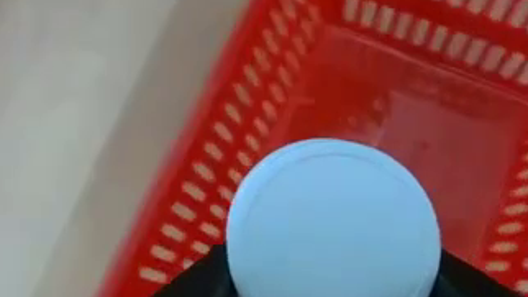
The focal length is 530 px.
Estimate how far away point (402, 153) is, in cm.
19.8
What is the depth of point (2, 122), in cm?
21.6
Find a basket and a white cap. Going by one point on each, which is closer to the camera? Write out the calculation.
Basket: at (432, 46), depth ≈ 19.9 cm
White cap: at (333, 235), depth ≈ 8.4 cm
Comparison: 8.4 < 19.9
Answer: white cap
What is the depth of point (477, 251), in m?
0.186
